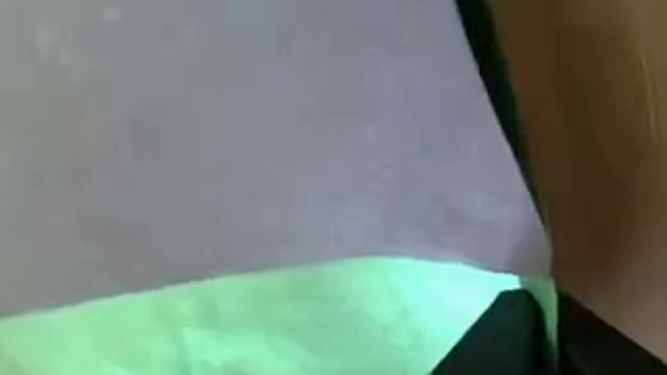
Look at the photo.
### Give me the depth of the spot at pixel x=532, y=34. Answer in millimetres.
approximately 120 millimetres

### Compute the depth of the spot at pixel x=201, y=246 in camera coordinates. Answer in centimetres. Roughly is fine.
approximately 20 centimetres

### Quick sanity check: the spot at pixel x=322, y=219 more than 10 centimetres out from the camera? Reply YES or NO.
YES

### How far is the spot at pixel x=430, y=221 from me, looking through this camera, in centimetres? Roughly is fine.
approximately 14 centimetres

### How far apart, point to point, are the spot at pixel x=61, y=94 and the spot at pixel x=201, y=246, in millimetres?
approximately 74 millimetres

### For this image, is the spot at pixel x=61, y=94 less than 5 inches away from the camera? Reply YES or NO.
NO

